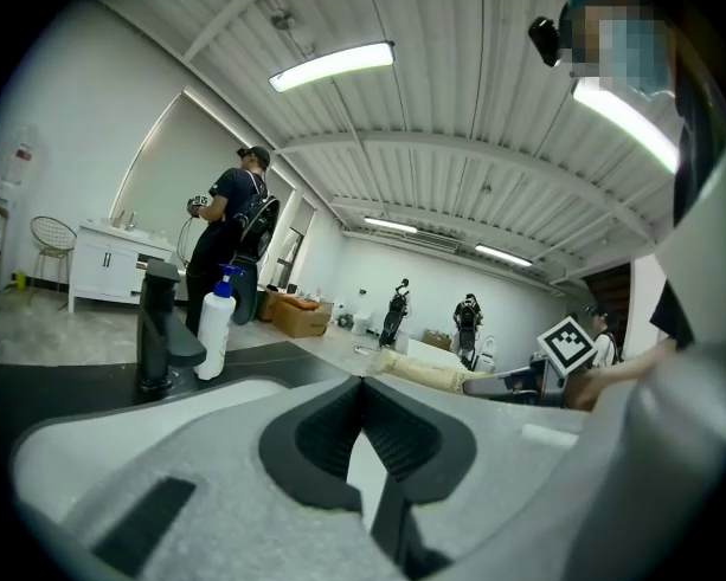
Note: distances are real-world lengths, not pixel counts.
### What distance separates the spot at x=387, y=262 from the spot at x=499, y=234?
2.72m

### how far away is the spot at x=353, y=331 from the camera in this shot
4.37m

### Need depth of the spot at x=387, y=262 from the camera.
4.77m

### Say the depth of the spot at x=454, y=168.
2.02m

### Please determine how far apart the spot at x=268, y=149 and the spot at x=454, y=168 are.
2.94m

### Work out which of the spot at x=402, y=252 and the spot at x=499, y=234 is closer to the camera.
the spot at x=499, y=234

